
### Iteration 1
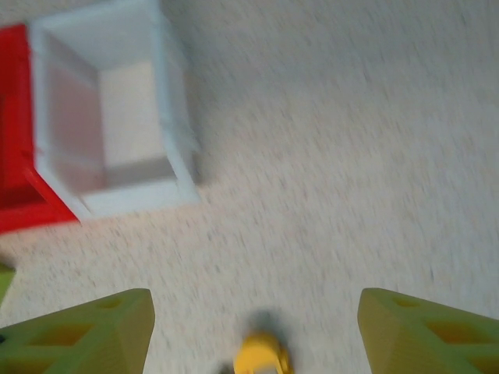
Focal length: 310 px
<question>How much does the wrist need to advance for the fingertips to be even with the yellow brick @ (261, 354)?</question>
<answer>3.7 inches</answer>
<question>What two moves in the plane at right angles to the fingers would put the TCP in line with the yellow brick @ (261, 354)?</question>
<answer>Right 0.3 inches and down 6.2 inches</answer>

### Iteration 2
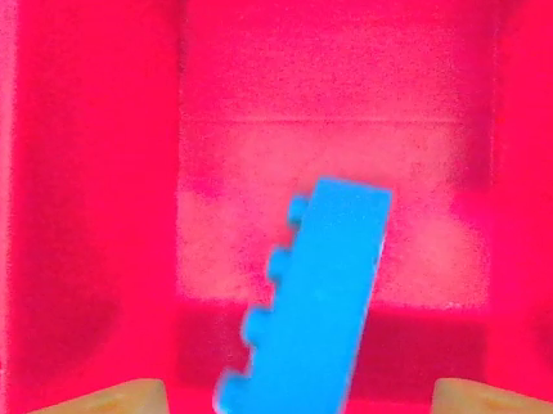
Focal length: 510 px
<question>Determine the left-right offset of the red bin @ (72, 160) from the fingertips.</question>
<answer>Left 1.9 inches</answer>
